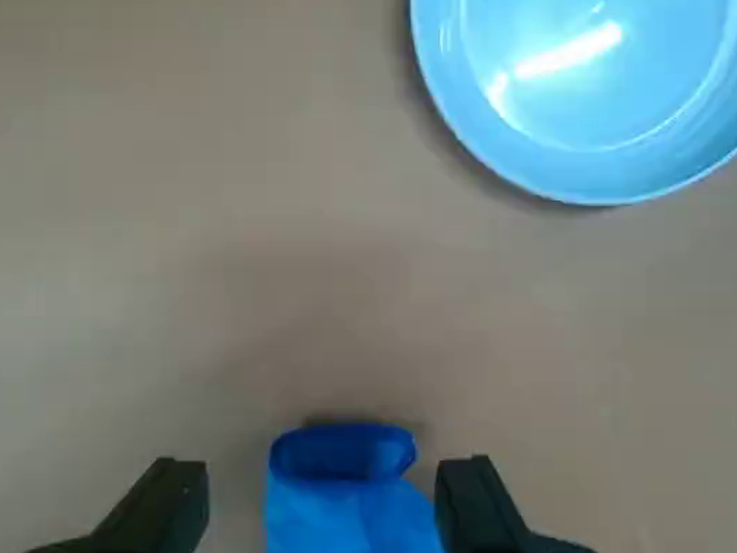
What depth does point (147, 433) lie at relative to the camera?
31.6 centimetres

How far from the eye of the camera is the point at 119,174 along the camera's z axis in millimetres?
296

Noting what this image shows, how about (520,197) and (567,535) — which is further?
(567,535)

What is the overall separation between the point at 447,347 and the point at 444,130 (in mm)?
122

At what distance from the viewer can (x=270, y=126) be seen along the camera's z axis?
0.29 metres

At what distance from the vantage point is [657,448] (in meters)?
0.32

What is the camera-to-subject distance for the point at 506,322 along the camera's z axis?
309 millimetres

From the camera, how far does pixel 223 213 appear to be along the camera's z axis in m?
0.30

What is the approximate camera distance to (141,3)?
28.5 centimetres

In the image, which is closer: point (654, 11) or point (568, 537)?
point (654, 11)

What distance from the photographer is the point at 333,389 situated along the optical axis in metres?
0.31

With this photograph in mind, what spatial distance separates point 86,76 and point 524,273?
0.26 meters

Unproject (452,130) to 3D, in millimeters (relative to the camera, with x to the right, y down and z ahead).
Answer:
(42, -73, 272)

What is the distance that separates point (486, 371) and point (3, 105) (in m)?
0.31

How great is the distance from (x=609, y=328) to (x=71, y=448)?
33.0cm

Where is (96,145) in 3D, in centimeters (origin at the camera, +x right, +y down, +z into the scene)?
(-15.0, -7.2, 29.4)

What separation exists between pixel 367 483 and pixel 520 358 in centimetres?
11.3

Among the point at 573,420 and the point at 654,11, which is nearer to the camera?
the point at 654,11

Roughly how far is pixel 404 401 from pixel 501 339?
0.07 metres

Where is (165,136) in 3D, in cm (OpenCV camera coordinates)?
(-11.1, -7.7, 29.4)

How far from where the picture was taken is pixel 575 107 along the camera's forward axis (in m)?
0.29
